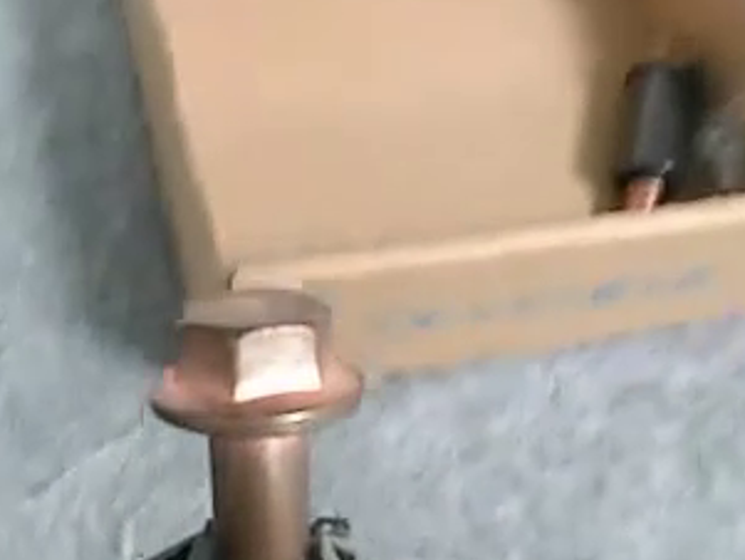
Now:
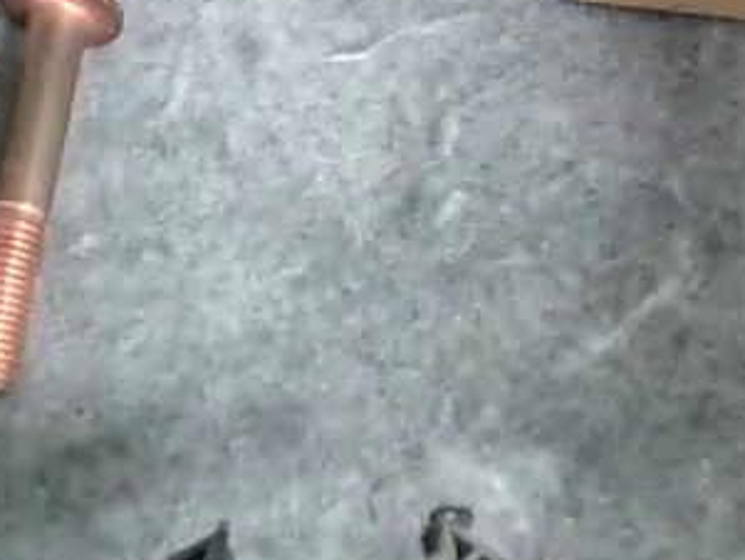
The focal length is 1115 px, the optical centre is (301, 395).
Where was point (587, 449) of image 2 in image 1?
out of view
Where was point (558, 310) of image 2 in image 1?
out of view
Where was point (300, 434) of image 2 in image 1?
out of view
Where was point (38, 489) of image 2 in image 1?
out of view
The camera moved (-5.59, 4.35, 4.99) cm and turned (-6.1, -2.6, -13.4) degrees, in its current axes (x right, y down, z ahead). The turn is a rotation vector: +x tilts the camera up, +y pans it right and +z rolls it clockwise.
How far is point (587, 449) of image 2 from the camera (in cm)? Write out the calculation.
Same point in image 1: out of view, so can't triangulate
Depth ≈ 18.5 cm
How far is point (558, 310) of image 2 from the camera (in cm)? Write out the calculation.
Same point in image 1: out of view, so can't triangulate
Depth ≈ 19.2 cm
